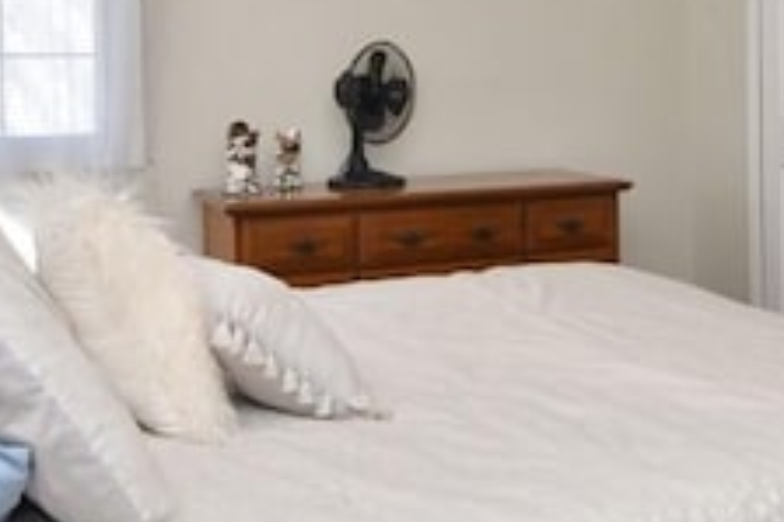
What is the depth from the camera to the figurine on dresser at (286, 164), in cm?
383.4
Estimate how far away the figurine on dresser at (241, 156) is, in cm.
376.4
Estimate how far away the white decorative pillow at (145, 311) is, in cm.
159.9
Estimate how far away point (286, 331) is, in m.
1.710
